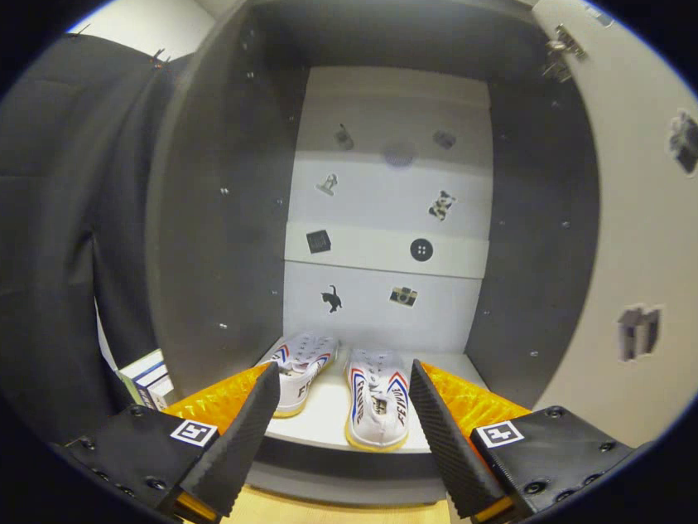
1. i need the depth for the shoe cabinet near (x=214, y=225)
23.2 cm
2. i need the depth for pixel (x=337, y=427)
23.4 cm
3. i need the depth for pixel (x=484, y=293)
40.1 cm
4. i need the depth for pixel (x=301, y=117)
41.3 cm
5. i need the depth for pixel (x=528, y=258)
28.0 cm
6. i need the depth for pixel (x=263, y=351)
37.3 cm
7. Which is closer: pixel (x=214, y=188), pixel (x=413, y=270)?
pixel (x=214, y=188)
